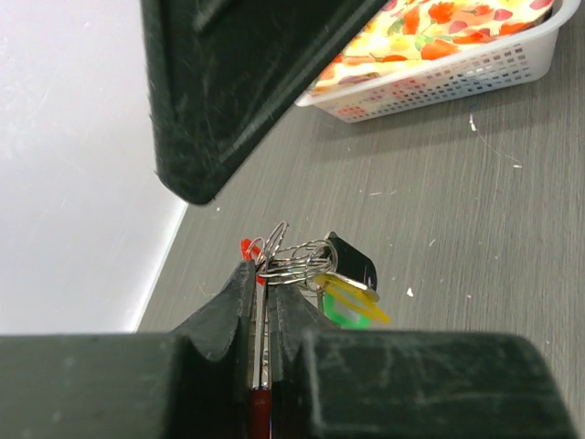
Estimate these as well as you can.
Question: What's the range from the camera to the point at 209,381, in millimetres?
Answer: about 46 millimetres

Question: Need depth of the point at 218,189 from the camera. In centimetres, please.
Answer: about 9 centimetres

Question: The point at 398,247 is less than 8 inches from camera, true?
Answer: no

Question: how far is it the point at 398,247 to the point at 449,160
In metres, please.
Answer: about 0.13 metres

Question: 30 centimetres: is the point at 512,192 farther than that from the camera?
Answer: yes

